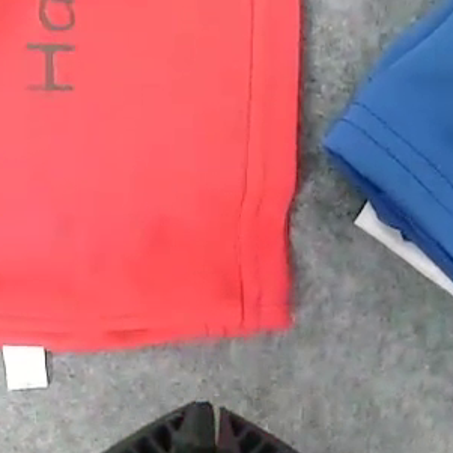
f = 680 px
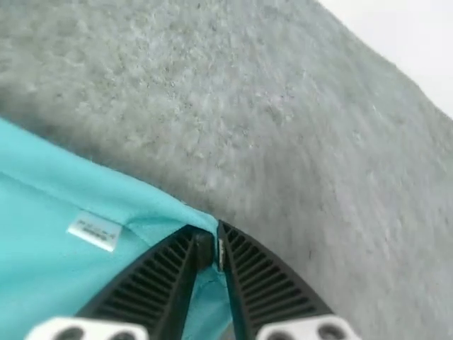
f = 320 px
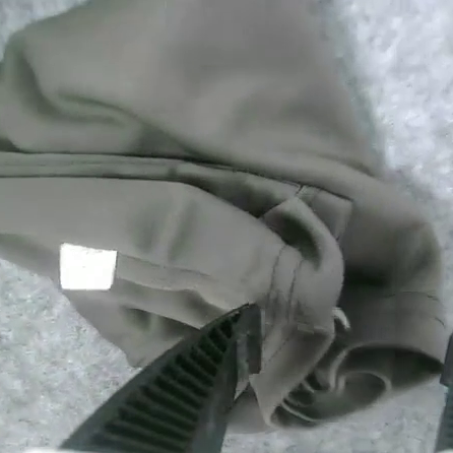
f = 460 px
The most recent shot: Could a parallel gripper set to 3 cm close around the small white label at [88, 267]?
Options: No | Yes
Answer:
Yes
